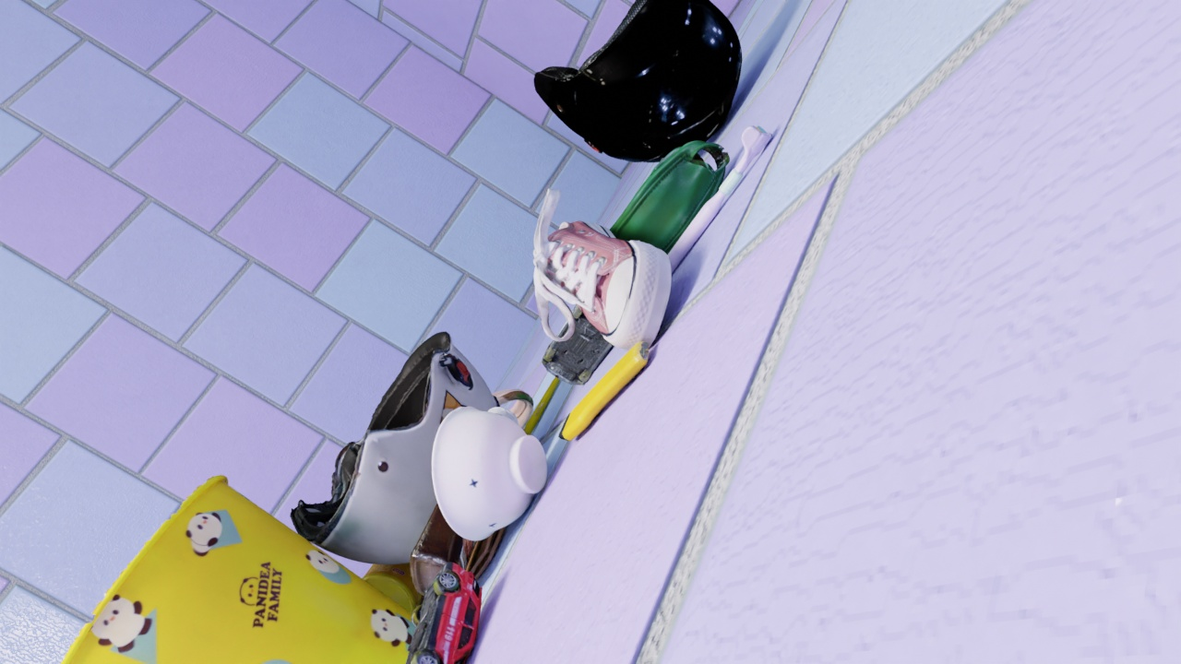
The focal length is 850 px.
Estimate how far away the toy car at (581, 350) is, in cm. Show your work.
Edges: (553, 375), (598, 331)
Real span across the line of sight ≈ 6.3 cm
Span in the image = √((598 - 553)² + (375 - 331)²) = 63 px
Depth = focal length × real span / span in the image = 850 × 6.3 / 63 = 85.0 cm
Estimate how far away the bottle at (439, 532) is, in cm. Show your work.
Edges: (514, 414), (421, 595)
Real span across the line of sight ≈ 19.1 cm
Span in the image = √((514 - 421)² + (595 - 414)²) = 203 px
Depth = focal length × real span / span in the image = 850 × 19.1 / 203 = 80.0 cm
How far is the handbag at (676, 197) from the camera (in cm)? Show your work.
Edges: (714, 143), (637, 240)
Real span across the line of sight ≈ 12.0 cm
Span in the image = √((714 - 637)² + (240 - 143)²) = 124 px
Depth = focal length × real span / span in the image = 850 × 12.0 / 124 = 82.3 cm
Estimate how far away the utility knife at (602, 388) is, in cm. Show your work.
Edges: (647, 346), (560, 438)
Real span across the line of sight ≈ 10.0 cm
Span in the image = √((647 - 560)² + (438 - 346)²) = 127 px
Depth = focal length × real span / span in the image = 850 × 10.0 / 127 = 66.9 cm
